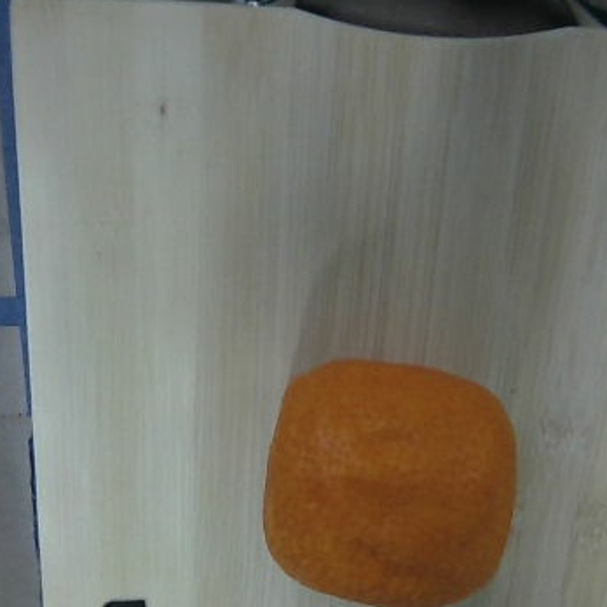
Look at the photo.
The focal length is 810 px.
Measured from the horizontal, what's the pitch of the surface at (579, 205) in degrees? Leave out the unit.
2
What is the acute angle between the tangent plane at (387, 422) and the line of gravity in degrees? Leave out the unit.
38
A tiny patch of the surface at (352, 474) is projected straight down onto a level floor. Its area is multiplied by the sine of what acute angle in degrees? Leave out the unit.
60
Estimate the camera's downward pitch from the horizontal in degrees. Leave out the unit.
74
